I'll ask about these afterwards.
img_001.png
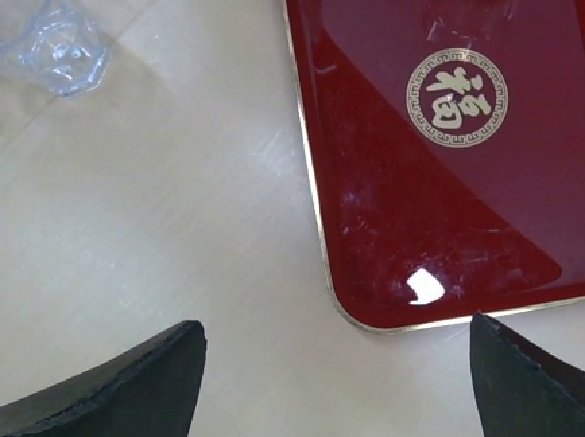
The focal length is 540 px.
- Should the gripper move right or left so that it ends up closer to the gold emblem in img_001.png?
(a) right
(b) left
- a
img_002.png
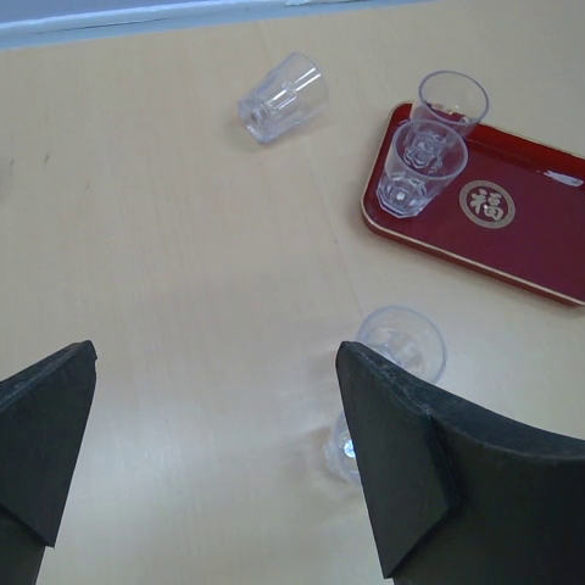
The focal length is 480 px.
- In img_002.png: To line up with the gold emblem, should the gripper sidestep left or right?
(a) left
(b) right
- b
